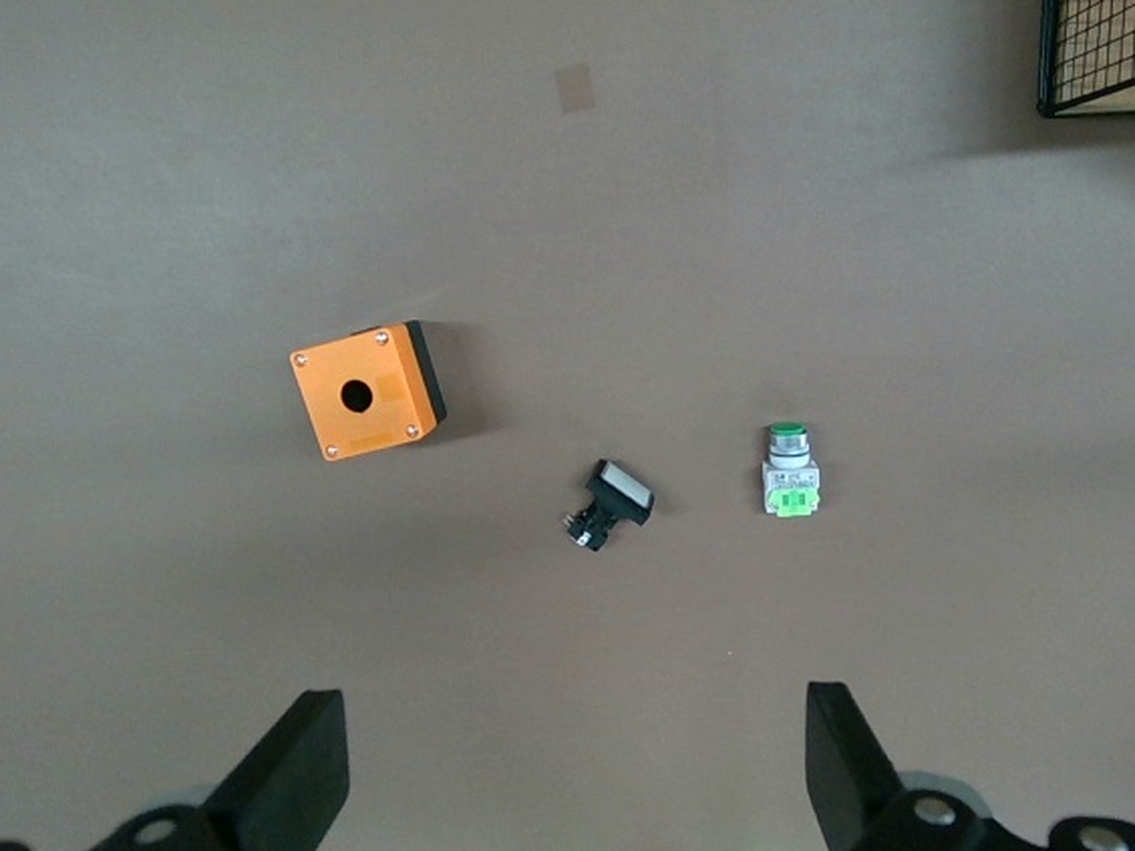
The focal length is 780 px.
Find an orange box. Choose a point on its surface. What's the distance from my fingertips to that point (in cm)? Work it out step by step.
Where the fingertips would meet: at (581, 703), depth ≈ 16.4 cm
Orange box: at (371, 391), depth ≈ 51.4 cm
Forward = object depth − fingertip depth = 51.4 − 16.4 = 35.0 cm
Right of the fingertips ≈ -16.0 cm
Down from the fingertips ≈ -7.4 cm
Straight-line distance = √(forward² + right² + down²) = √(35.0² + (-16.0)² + (-7.4)²) = 39.2 cm
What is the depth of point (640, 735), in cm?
63.2
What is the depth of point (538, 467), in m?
0.585
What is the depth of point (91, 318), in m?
0.570
